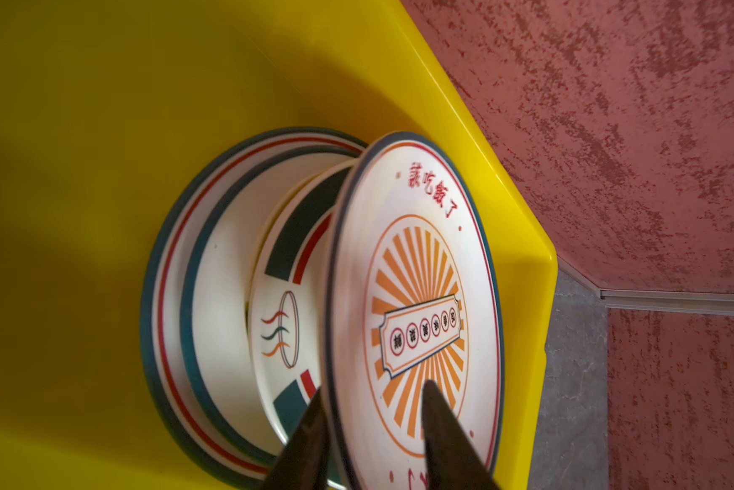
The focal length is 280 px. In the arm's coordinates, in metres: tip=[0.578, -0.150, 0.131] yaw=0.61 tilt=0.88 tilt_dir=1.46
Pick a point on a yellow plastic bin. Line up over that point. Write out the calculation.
Yellow plastic bin: pixel (126, 80)
Where the gripper would land: (371, 398)
Error right in the picture ≈ -0.079 m
Error up in the picture ≈ 0.133 m
Picture right, in the arm's axes = (cos(yaw), sin(yaw)) = (cos(0.61), sin(0.61)) = (0.820, 0.573)
Picture up, in the arm's axes = (-sin(yaw), cos(yaw)) = (-0.573, 0.820)
Move = error right × picture right + error up × picture up = -0.079 × (0.820, 0.573) + 0.133 × (-0.573, 0.820) = (-0.141, 0.064) m
Goal = tip + move = (0.578, -0.150) + (-0.141, 0.064) = (0.437, -0.086) m
Distance to move = √((-0.141)² + 0.064²) = 0.155 m
Lined up before moving (within 0.02 m)? 0.155 ≥ 0.02, so no
